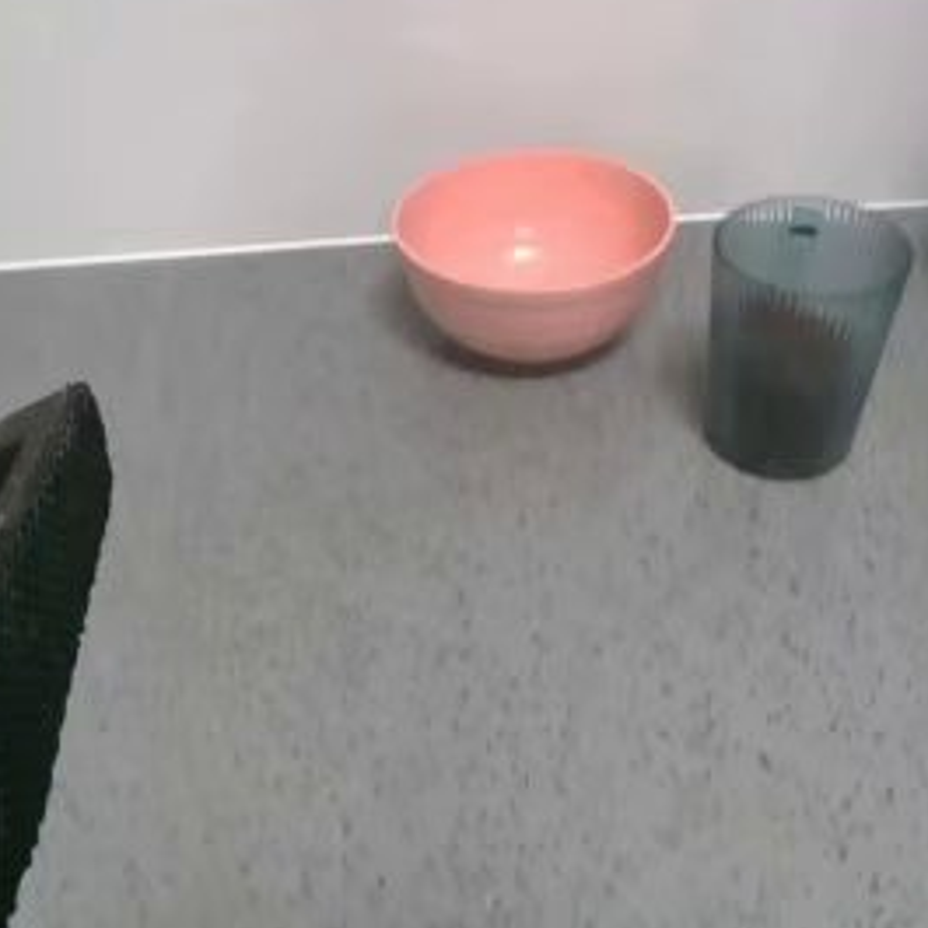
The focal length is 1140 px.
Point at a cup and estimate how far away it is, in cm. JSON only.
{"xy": [803, 334], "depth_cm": 47.8}
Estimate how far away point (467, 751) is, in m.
0.42
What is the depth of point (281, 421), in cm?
58.7
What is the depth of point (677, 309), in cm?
65.0
